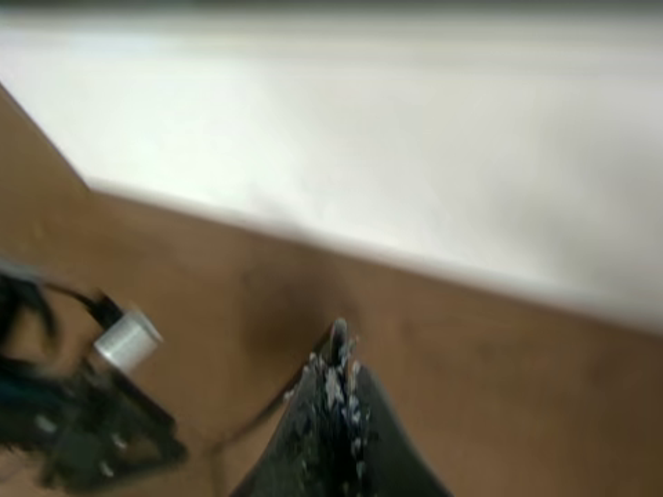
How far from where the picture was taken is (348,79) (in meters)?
0.48

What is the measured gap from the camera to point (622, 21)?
1.160 feet

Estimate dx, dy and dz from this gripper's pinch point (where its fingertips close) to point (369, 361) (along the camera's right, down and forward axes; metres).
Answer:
(0.054, 0.124, 0.537)

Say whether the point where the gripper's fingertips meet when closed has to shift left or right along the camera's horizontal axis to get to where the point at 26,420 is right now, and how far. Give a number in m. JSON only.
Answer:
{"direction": "left", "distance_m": 0.220}

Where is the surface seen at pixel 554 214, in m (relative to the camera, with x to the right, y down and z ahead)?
(0.254, -0.039, 0.509)

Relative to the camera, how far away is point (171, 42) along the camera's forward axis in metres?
0.55

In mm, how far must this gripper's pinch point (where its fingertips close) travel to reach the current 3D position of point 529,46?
392

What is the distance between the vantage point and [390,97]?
0.48m

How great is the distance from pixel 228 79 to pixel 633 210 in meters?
0.48

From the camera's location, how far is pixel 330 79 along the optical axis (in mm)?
492

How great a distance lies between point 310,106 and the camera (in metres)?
0.54

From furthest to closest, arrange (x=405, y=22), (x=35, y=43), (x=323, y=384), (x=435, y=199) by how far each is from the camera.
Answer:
(x=35, y=43)
(x=435, y=199)
(x=405, y=22)
(x=323, y=384)

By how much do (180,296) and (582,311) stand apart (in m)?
0.63

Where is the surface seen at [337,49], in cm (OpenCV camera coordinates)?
(0.6, -20.6, 46.0)

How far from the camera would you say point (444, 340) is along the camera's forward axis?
627 mm

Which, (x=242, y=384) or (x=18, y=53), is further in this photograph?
(x=18, y=53)

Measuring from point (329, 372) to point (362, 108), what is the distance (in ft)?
1.49

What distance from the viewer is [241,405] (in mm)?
632

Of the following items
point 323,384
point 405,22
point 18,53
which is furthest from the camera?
point 18,53

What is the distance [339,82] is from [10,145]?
0.75 meters

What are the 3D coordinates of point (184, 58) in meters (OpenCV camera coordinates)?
(-0.187, -0.242, 0.567)

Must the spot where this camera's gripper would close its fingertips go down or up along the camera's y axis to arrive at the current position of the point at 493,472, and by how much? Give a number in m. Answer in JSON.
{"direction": "down", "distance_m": 0.224}

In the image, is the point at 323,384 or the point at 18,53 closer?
the point at 323,384

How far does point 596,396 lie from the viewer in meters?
0.54

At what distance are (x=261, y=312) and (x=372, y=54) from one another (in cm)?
43.2

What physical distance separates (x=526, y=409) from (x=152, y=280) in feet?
2.10

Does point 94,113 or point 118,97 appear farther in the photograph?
point 94,113
